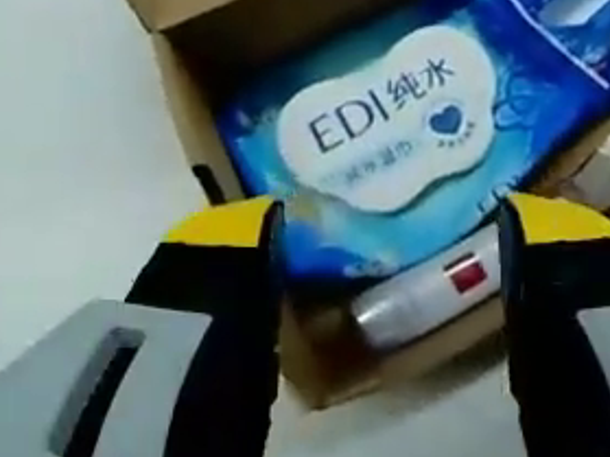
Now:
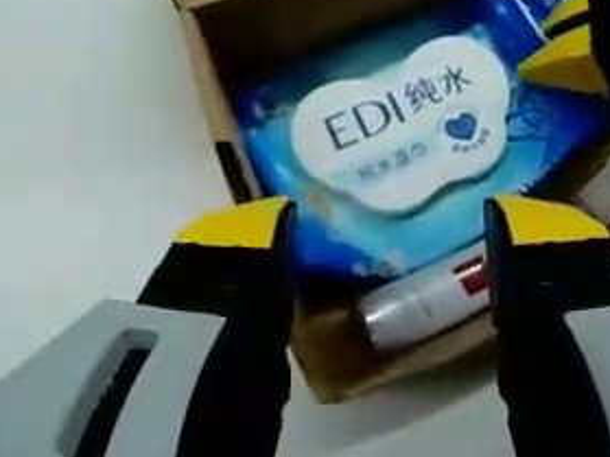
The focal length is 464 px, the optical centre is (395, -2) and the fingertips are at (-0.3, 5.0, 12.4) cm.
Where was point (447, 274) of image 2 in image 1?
[438, 272]
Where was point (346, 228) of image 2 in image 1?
[336, 230]
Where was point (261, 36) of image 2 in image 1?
[242, 43]
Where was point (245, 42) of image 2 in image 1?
[227, 51]
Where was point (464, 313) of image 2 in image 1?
[455, 311]
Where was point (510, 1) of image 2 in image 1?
out of view
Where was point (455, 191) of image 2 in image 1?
[443, 186]
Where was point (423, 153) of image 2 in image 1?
[409, 150]
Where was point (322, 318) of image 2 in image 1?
[316, 321]
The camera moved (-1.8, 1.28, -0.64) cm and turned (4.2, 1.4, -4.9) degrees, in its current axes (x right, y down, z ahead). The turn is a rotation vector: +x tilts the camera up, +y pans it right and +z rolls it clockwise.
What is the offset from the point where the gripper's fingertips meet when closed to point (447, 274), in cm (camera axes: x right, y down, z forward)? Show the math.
Match in image 1: (438, 272)
Lens distortion: large, but it has little effect on this depth
Without the rotation = (438, 272) rotated by (-4.2, -1.4, 4.9) degrees = (402, 322)
Parallax in y = 322 − 274 = 48 px
Pixels from centre = 322 − (-2) = 324 px
Depth = (focal length × move down − pixels from centre × move ahead) ÷ parallax = (464 × 1.28 − 324 × (-0.64)) ÷ 48 = (593.92 − (-207.36)) ÷ 48 = 801.28 ÷ 48 = 16.7 cm
Right of the camera ≈ 2.1 cm
Down from the camera ≈ 11.4 cm
Offset = (right, down, depth) − fingertips = (2.1, 11.4, 16.7) − (-0.3, 5.0, 12.4) = (2.4, 6.4, 4.3) cm
Between the fingers? no
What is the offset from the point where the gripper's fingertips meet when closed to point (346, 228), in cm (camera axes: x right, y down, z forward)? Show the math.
Match in image 1: (336, 230)
Lens distortion: too large to triangulate
Depth ≈ 18.0 cm
Right of the camera ≈ -2.1 cm
Down from the camera ≈ 9.8 cm
Offset = (right, down, depth) − fingertips = (-2.1, 9.8, 18.0) − (-0.3, 5.0, 12.4) = (-1.8, 4.8, 5.6) cm
Between the fingers? no
